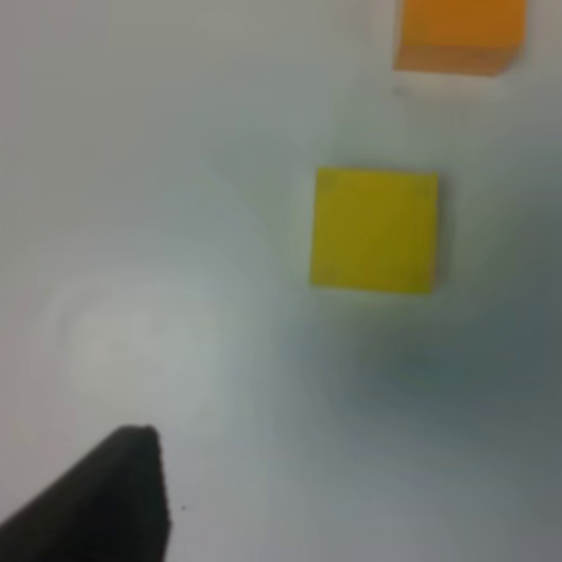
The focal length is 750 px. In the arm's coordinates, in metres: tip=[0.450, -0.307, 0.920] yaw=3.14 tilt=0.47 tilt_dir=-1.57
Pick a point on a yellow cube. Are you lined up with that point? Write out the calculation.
Yellow cube: pixel (373, 230)
Where the gripper would land: (349, 380)
Error right in the image ≈ 0.007 m
Error up in the image ≈ 0.052 m
Image right, in the arm's axes = (cos(yaw), sin(yaw)) = (cos(3.14), sin(3.14)) = (-1.000, 0.002)
Image up, in the arm's axes = (-sin(yaw), cos(yaw)) = (-0.002, -1.000)
Move = error right × image right + error up × image up = 0.007 × (-1.000, 0.002) + 0.052 × (-0.002, -1.000) = (-0.007, -0.052) m
New position = tip + move = (0.450, -0.307) + (-0.007, -0.052) = (0.443, -0.359) m
Length of the move = √((-0.007)² + (-0.052)²) = 0.052 m
Lined up (within 0.02 m)? 0.052 ≥ 0.02, so no
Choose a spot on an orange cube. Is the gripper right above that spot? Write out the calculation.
Orange cube: pixel (461, 19)
Where the gripper would land: (349, 380)
Error right in the image ≈ 0.037 m
Error up in the image ≈ 0.122 m
Image right, in the arm's axes = (cos(yaw), sin(yaw)) = (cos(3.14), sin(3.14)) = (-1.000, 0.002)
Image up, in the arm's axes = (-sin(yaw), cos(yaw)) = (-0.002, -1.000)
Move = error right × image right + error up × image up = 0.037 × (-1.000, 0.002) + 0.122 × (-0.002, -1.000) = (-0.037, -0.122) m
New position = tip + move = (0.450, -0.307) + (-0.037, -0.122) = (0.413, -0.429) m
Length of the move = √((-0.037)² + (-0.122)²) = 0.127 m
Lined up (within 0.02 m)? 0.127 ≥ 0.02, so no
